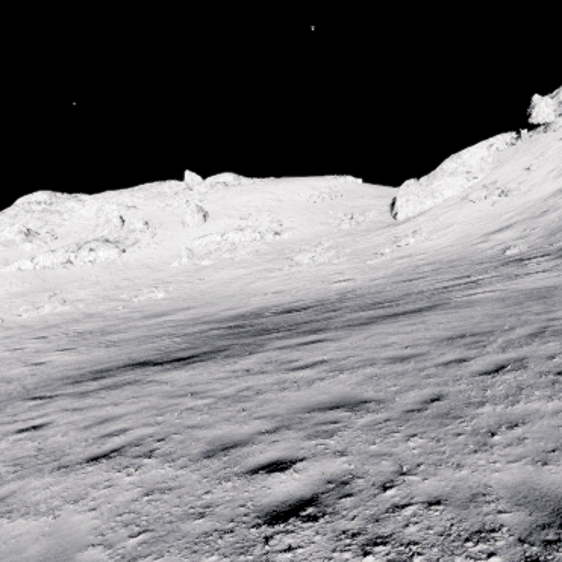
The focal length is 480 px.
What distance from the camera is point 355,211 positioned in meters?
53.8

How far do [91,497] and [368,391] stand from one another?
3.96 meters

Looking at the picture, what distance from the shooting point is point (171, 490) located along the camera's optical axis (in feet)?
17.2

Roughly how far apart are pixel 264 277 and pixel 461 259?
15.9 metres

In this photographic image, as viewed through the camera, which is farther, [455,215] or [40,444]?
[455,215]

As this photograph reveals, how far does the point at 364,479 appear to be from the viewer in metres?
4.28

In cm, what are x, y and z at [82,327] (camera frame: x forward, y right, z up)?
(3230, -1275, -317)

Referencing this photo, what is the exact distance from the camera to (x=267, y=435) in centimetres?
617

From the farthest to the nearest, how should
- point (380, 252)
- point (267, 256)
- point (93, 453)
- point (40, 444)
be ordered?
point (267, 256), point (380, 252), point (40, 444), point (93, 453)

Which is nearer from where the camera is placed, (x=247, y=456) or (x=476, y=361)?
(x=247, y=456)

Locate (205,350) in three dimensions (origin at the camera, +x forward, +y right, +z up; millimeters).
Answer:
(15675, -2385, -2287)

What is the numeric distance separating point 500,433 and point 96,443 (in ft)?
20.5

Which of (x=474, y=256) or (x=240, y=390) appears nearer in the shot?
(x=240, y=390)

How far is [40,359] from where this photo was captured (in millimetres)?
22497

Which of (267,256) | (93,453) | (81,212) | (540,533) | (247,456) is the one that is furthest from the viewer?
(81,212)

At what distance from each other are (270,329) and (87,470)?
1157 cm

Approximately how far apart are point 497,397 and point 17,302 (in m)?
44.3

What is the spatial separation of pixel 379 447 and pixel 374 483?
799 millimetres

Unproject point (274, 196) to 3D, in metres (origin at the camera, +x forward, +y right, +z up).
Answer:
(61.99, -0.53, 10.44)

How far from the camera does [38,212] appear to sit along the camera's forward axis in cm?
6490

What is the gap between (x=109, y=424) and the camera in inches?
348

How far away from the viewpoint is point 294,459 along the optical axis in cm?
513

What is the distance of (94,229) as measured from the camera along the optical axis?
5957 cm
